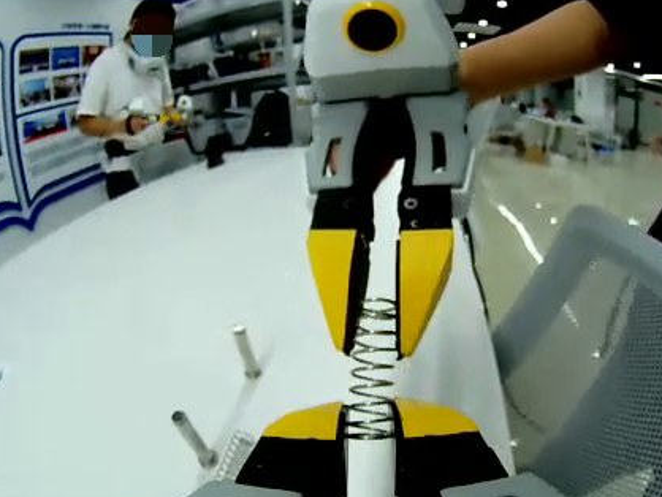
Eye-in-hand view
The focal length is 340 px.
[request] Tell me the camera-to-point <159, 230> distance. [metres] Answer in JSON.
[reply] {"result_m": 0.701}
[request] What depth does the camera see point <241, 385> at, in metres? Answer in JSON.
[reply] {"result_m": 0.288}
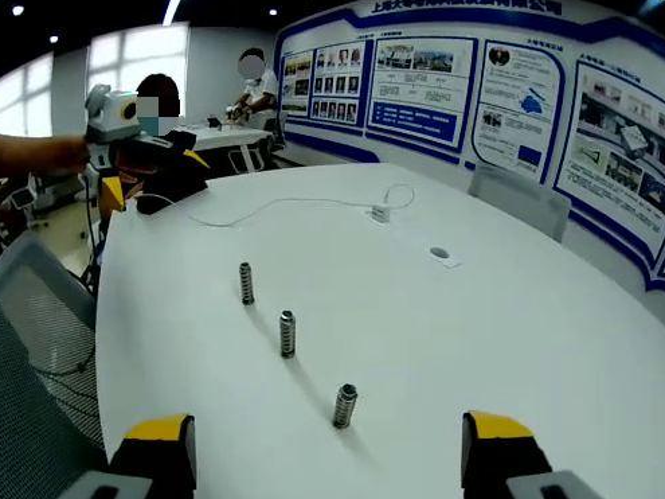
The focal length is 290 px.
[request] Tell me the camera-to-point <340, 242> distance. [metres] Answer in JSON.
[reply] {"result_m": 0.529}
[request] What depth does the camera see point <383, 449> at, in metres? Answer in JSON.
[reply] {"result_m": 0.198}
